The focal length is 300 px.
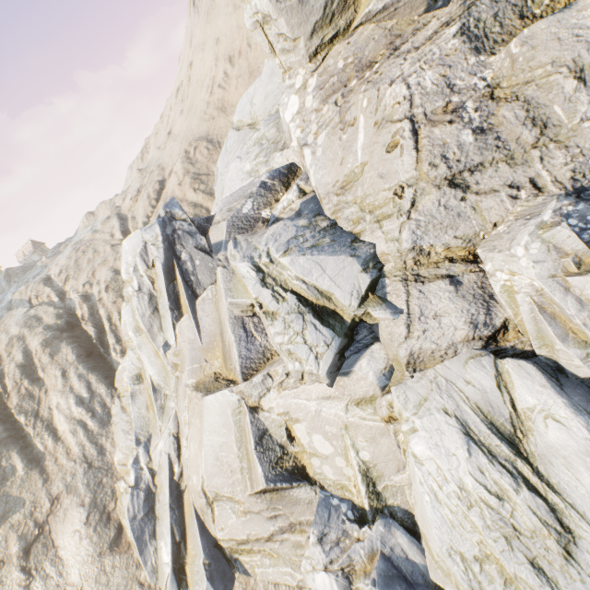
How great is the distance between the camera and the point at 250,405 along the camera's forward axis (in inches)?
457

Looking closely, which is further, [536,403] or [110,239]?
[110,239]

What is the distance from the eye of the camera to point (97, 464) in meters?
17.1

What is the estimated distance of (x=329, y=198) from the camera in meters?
10.8

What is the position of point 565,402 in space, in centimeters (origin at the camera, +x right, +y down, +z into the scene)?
(611, 242, 666)

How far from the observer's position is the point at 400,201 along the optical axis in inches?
351

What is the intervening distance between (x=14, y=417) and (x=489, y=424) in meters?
29.2

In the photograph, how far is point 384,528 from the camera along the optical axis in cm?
887

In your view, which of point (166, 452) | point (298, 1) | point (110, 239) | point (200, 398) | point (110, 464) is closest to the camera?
point (298, 1)

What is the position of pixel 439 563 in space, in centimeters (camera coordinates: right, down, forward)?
(399, 743, 816)

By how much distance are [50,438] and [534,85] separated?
28359 millimetres

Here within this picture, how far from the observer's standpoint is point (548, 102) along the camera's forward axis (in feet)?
24.5

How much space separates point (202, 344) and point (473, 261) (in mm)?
11009

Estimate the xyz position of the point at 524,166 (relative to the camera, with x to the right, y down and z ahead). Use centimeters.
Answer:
(598, -336, 771)

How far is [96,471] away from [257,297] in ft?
51.1

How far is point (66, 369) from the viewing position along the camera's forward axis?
21141 mm

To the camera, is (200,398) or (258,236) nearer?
(258,236)

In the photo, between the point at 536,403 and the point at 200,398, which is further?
the point at 200,398

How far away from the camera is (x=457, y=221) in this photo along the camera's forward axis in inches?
326

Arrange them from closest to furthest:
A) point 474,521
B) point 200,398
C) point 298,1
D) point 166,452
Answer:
point 474,521, point 298,1, point 200,398, point 166,452

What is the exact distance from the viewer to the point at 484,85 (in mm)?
8109

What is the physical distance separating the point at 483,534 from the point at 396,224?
8111 mm

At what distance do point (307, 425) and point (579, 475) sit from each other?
709 cm
